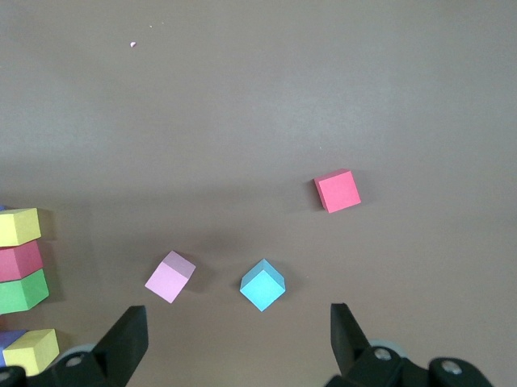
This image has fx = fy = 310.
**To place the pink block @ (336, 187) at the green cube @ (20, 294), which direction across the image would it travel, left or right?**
left

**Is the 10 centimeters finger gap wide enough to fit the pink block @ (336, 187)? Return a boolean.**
true

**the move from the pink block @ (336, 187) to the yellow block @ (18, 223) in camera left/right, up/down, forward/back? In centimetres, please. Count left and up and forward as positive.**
[57.8, -6.6, 2.9]

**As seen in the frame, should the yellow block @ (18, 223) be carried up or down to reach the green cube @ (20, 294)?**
down

